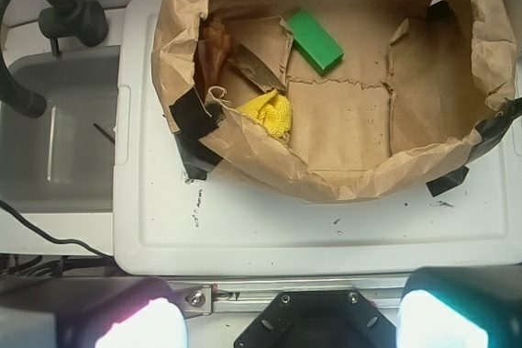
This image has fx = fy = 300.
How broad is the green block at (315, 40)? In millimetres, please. ~34 millimetres
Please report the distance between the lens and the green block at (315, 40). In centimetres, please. ~29.8 centimetres
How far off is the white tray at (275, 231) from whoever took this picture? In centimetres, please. ~29.3 centimetres
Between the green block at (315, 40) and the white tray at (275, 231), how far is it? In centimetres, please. ~19.3 centimetres
